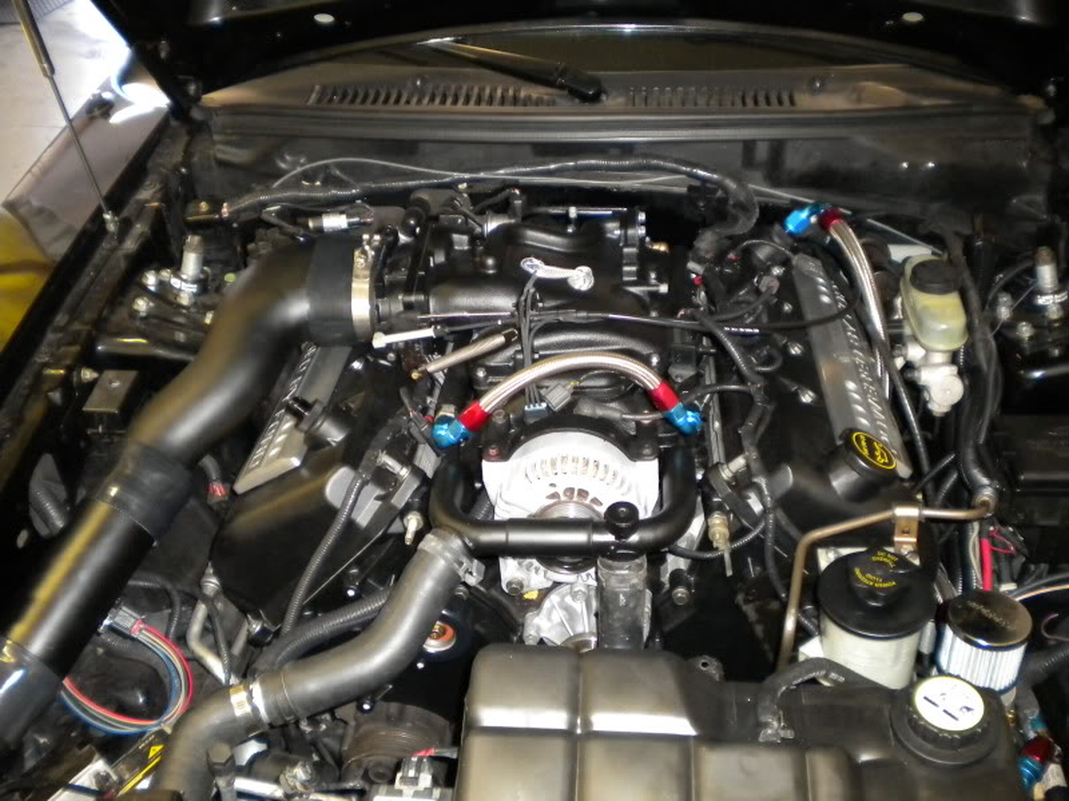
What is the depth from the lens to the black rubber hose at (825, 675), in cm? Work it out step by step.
Opposite edges: (761, 737), (861, 675)
Real size parallel to the image plane ≈ 9.6 cm
Size in the image = √((861 − 761)² + (737 − 675)²) = 118 px
Focal length ≈ 1080 px
Depth = focal length × real size ÷ size in the image = 1080 × 9.6 ÷ 118 = 87.9 cm
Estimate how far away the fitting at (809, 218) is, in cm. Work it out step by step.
Opposite edges: (786, 234), (819, 203)
Real size parallel to the image plane ≈ 5.8 cm
Size in the image = √((819 − 786)² + (234 − 203)²) = 45 px
Depth = focal length × real size ÷ size in the image = 1080 × 5.8 ÷ 45 = 139.2 cm
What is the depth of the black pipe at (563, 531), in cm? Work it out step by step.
Opposite edges: (429, 510), (698, 496)
Real size parallel to the image plane ≈ 24.5 cm
Size in the image = √((698 − 429)² + (510 − 496)²) = 269 px
Depth = focal length × real size ÷ size in the image = 1080 × 24.5 ÷ 269 = 98.4 cm
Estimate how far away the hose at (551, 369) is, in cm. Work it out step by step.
Opposite edges: (430, 432), (701, 417)
Real size parallel to the image plane ≈ 27.5 cm
Size in the image = √((701 − 430)² + (432 − 417)²) = 271 px
Depth = focal length × real size ÷ size in the image = 1080 × 27.5 ÷ 271 = 109.6 cm
